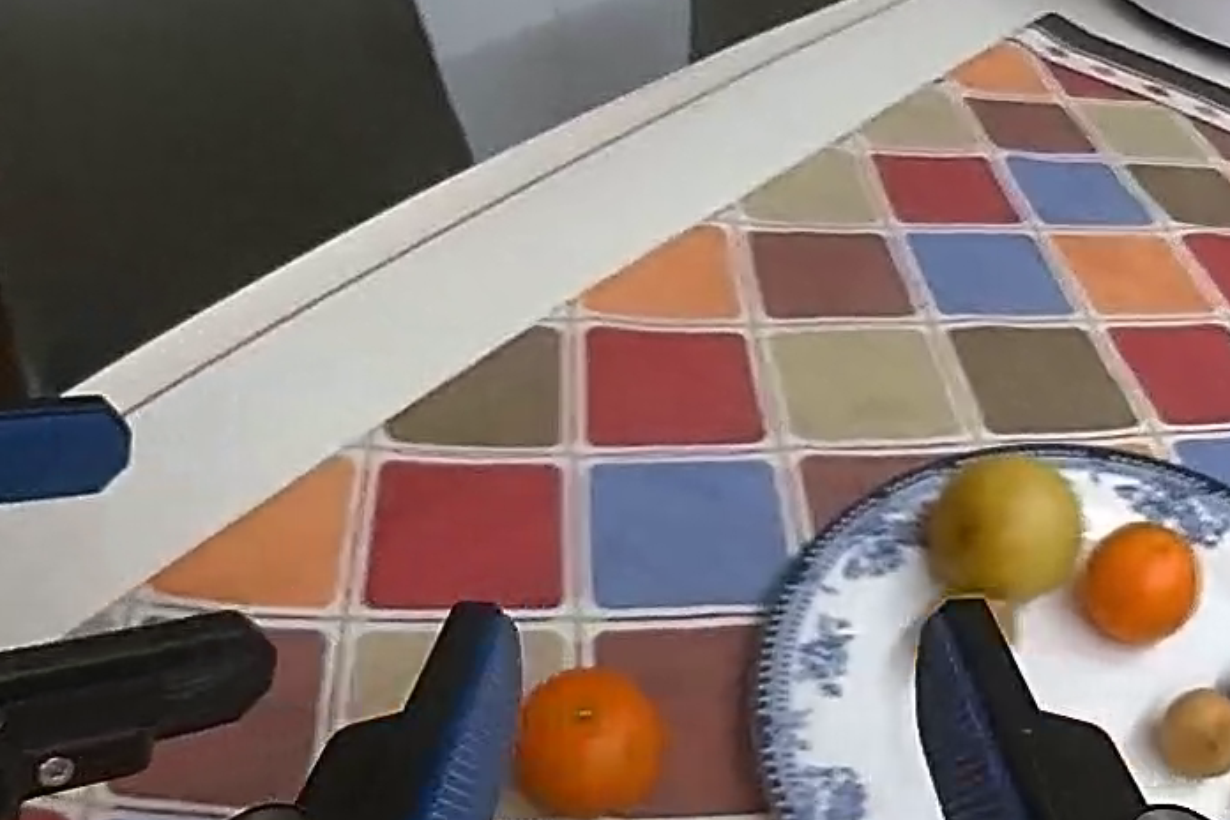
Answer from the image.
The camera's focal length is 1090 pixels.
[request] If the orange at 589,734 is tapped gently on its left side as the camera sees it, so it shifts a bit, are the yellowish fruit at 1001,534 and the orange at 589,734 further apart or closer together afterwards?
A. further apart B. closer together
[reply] B
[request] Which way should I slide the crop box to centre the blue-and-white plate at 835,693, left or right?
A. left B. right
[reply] B
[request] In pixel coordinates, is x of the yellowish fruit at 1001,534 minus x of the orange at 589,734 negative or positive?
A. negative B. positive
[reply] B
